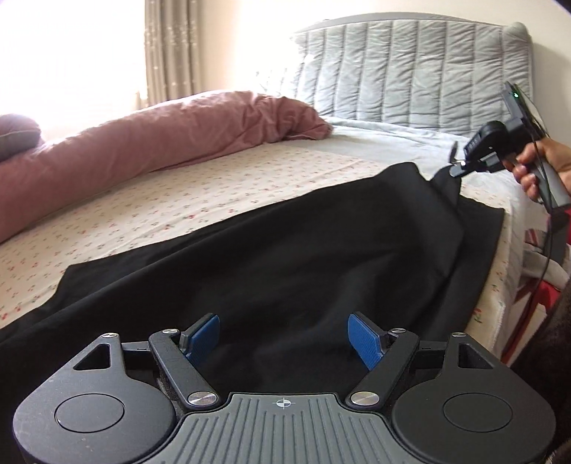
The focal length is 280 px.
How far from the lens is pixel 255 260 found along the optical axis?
26.2 centimetres

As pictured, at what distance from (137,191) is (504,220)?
2.371 feet

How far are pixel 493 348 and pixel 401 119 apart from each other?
45.56 inches

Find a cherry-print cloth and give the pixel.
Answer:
(173, 201)

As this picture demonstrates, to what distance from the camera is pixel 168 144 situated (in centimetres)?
68.1

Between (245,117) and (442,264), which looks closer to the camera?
(442,264)

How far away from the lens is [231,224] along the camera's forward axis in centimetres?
34.0

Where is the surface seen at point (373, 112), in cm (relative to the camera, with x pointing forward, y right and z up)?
(117.6, 41.2, 56.5)

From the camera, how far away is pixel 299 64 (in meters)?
1.432

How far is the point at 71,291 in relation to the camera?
8.77 inches

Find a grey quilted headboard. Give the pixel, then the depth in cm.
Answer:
(415, 75), 98.6 cm

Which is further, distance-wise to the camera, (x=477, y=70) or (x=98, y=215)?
(x=477, y=70)

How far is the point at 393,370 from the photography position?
6.9 cm

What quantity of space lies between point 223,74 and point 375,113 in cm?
150.2

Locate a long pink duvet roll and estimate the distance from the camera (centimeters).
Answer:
[155, 142], 64.9 centimeters

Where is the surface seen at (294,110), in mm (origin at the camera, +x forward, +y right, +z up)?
(995, 34, 466)

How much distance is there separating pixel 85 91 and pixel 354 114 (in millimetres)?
2123

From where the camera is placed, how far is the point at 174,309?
8.14 inches

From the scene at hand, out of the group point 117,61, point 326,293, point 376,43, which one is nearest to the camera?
point 326,293

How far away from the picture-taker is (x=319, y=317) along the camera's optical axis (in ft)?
0.659
